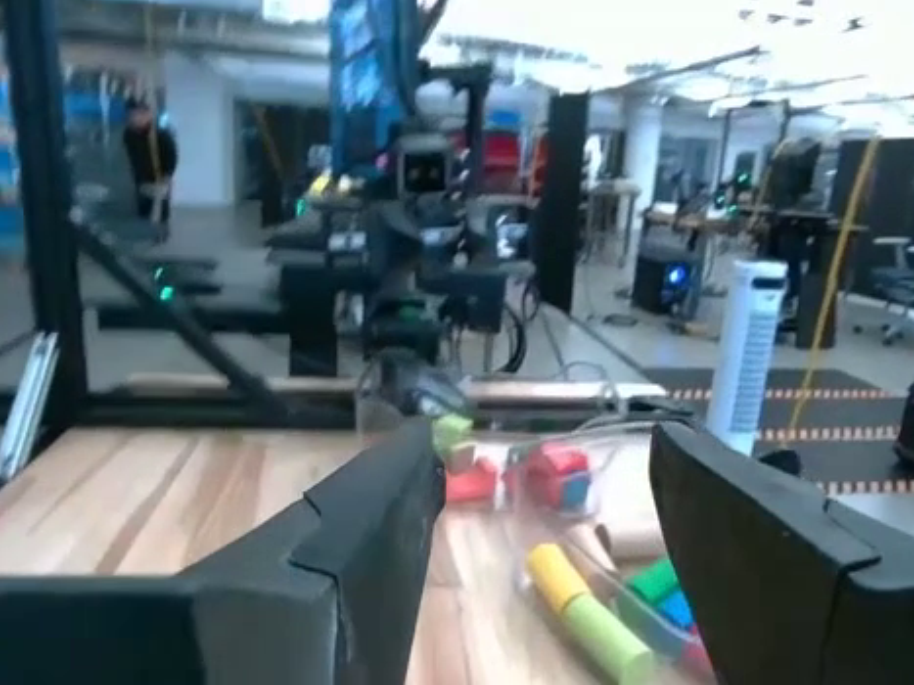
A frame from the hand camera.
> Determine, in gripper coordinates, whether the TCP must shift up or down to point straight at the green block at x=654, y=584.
Move the gripper down.
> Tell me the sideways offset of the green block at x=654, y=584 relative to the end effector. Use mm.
Just about 110 mm right.
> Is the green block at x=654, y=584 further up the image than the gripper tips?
No.
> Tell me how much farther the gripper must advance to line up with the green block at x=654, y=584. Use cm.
About 27.9 cm, forward only.
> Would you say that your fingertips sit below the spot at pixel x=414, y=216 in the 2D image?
Yes.
